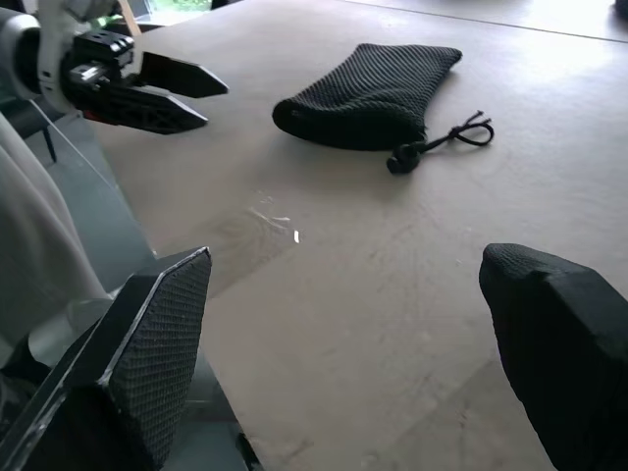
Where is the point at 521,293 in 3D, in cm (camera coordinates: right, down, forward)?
(4.2, 1.1, 7.6)

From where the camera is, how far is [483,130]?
256 mm

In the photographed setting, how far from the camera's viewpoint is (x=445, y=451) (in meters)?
0.123

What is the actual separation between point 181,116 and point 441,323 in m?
0.232

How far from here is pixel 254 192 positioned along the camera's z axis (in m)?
0.253

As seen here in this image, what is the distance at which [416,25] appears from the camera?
43.0 cm

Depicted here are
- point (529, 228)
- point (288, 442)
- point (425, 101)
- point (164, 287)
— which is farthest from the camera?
point (425, 101)

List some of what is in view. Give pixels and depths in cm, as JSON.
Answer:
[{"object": "pouch", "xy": [372, 96], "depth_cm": 26.6}]

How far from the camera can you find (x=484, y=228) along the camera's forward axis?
0.192 meters

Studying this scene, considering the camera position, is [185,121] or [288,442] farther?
[185,121]

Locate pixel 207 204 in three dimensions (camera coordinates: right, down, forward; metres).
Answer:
(-0.066, -0.021, 0.251)

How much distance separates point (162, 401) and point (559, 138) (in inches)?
10.09

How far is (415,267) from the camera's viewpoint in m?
0.185

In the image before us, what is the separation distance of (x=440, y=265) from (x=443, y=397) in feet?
0.213

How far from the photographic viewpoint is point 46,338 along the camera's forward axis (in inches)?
16.00

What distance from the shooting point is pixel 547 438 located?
71 mm

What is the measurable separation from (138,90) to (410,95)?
19.6cm
